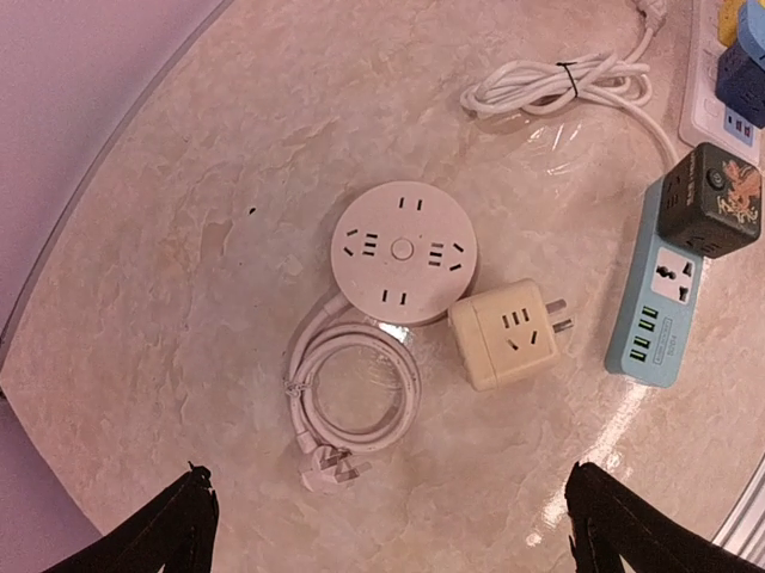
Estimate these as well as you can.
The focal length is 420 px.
[request] Would a right-to-left scan of this photo reach the beige cube adapter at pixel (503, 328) before the teal power strip?
[reply] No.
[request] If a vertical line is drawn on the image halfway between the beige cube adapter and the teal power strip, is the teal power strip to its right or left?
[reply] Right.
